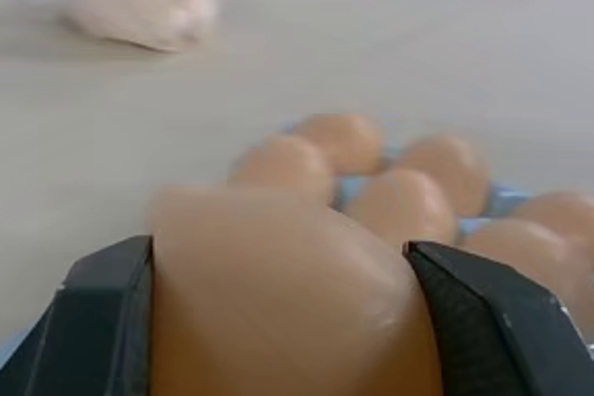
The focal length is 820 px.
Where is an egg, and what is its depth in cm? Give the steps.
Location: (403, 203)
Edge pixels: (368, 182), (453, 241)
Size in the image = √((453 - 368)² + (241 - 182)²) = 103 px
True size ≈ 3.6 cm
Distance = focal length × true size / size in the image = 820 × 3.6 / 103 = 28.7 cm
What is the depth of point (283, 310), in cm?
8.8
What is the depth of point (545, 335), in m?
0.073
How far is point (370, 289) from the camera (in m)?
0.090
